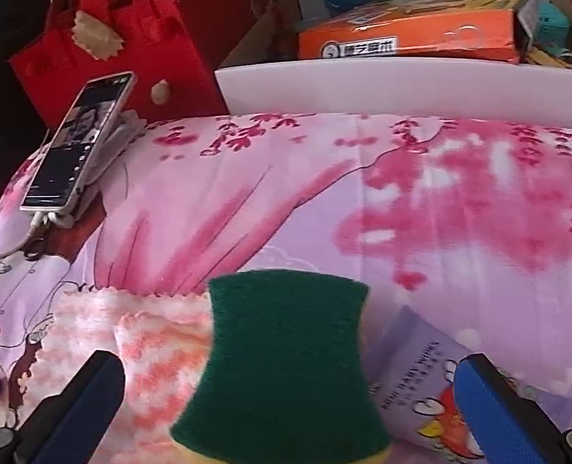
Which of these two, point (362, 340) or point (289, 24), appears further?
point (289, 24)

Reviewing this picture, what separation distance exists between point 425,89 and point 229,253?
211 millimetres

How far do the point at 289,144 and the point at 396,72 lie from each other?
0.111 m

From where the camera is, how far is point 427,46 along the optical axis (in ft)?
0.984

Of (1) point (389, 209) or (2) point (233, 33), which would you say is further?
(2) point (233, 33)

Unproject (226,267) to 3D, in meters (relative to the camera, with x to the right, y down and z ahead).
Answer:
(-0.036, 0.022, 0.240)

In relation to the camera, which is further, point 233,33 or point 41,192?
point 233,33

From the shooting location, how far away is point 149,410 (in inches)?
6.68

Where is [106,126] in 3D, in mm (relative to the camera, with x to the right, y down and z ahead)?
(-164, -97, 328)

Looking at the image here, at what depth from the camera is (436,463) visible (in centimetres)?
14.3

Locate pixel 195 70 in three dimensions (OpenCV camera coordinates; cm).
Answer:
(-8.9, -15.9, 36.2)

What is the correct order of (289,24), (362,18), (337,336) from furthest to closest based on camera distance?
(289,24) → (362,18) → (337,336)

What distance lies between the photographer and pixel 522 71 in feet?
0.864

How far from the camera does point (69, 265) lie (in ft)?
0.879

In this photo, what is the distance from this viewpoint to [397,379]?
15.9 cm

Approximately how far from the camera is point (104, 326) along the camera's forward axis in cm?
21.2

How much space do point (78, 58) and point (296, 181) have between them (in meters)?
0.326

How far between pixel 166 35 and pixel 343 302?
30.3cm

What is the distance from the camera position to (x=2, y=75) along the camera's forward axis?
416mm

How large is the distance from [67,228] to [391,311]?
26.9 cm

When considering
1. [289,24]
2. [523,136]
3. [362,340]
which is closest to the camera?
[362,340]

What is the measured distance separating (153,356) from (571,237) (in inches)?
9.62

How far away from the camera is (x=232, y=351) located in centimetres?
14.7
